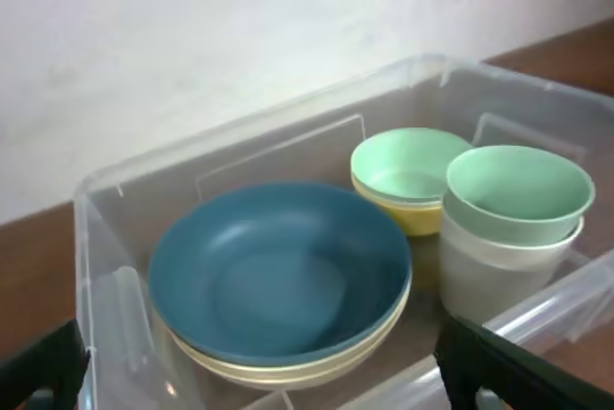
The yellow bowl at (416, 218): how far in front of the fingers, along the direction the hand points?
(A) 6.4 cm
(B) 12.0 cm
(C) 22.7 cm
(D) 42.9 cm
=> C
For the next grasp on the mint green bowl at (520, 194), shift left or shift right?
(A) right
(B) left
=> A
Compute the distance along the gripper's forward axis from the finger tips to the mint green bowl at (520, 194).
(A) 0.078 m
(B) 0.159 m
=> B
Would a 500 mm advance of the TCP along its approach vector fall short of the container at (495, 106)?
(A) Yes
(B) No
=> B
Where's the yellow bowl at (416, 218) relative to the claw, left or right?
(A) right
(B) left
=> A
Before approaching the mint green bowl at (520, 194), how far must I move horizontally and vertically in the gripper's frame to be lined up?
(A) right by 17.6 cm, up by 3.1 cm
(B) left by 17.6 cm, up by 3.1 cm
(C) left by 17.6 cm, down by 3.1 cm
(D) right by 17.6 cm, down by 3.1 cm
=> D
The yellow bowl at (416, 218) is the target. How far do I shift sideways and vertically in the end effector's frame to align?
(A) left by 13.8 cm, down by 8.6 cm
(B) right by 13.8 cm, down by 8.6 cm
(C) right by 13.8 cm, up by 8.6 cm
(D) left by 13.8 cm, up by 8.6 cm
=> B
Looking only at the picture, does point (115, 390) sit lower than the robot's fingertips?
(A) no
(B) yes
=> B
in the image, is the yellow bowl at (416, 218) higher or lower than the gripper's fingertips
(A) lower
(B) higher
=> B
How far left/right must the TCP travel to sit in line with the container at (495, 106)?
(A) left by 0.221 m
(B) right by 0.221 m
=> B
